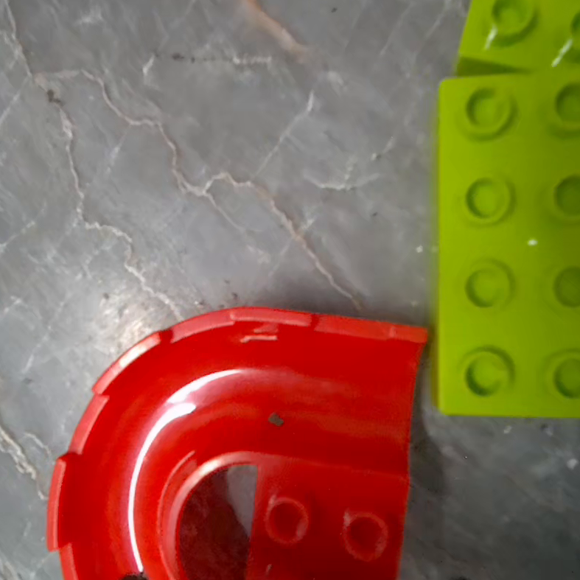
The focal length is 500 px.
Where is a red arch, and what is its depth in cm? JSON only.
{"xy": [232, 396], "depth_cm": 11.3}
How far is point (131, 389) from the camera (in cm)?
11.4
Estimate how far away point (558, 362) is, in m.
0.093
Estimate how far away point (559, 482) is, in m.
0.114
